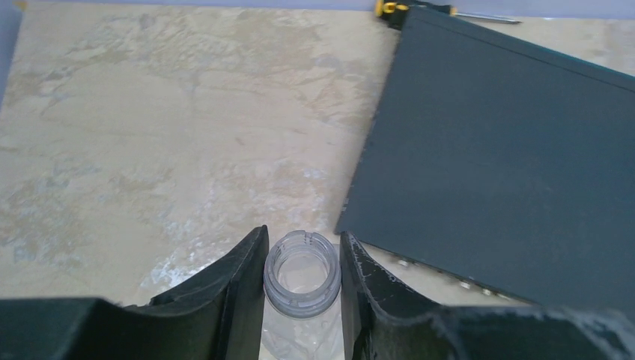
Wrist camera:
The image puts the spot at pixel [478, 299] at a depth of 35.1 centimetres.
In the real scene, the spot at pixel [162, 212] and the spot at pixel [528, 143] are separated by 41.1 centimetres, point to point.
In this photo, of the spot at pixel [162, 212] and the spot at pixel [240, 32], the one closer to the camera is the spot at pixel [162, 212].
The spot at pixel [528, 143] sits 35.1 centimetres from the camera.
